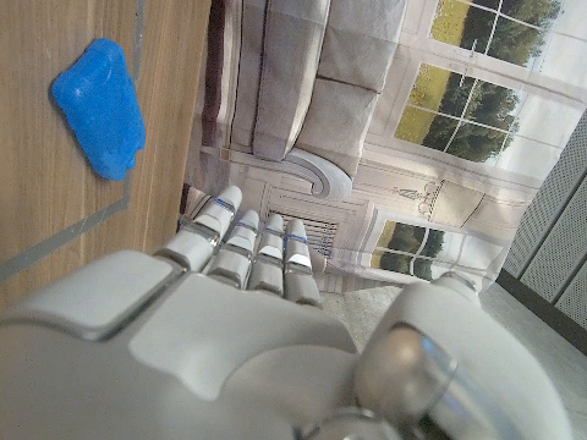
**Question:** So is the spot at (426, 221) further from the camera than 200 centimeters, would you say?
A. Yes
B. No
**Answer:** B.

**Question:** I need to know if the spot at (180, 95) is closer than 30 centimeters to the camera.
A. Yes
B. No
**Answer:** B.

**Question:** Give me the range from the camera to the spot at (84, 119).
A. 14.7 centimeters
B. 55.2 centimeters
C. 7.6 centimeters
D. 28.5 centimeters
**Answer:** D.

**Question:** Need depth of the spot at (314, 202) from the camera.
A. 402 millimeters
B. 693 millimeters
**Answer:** B.

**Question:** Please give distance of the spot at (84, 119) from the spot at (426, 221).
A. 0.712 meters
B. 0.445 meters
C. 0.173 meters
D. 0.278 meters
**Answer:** A.

